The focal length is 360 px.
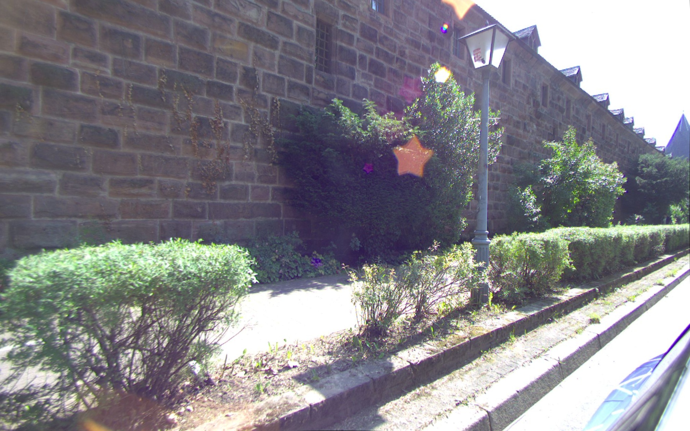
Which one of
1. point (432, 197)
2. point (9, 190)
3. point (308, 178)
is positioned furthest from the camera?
point (432, 197)

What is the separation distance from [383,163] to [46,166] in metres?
6.22

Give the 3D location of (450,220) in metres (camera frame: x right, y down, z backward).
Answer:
(3.01, 0.23, -9.74)

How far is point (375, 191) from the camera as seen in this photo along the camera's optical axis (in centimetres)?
818

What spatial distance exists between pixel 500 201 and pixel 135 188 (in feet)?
46.0

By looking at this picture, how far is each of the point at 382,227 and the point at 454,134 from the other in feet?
10.6

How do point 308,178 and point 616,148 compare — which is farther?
point 616,148

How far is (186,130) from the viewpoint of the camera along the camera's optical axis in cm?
684

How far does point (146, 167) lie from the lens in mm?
6439

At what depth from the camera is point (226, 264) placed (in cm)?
607

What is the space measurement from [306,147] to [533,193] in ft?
38.6

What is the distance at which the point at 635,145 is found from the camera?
33.0 metres

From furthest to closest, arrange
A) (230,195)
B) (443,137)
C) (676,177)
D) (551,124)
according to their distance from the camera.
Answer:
(676,177) > (551,124) > (443,137) > (230,195)

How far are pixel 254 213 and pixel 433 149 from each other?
15.4 ft

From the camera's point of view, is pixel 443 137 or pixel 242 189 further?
pixel 443 137

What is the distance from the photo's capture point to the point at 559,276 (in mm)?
6548

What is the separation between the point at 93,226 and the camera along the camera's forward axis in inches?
225

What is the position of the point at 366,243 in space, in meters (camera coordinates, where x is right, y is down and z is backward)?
(0.60, 0.71, -8.28)

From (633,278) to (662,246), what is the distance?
16.5 ft

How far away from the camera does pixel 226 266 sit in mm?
6052

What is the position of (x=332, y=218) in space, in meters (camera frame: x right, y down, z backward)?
(-0.18, 0.17, -8.04)

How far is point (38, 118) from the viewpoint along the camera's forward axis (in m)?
5.45
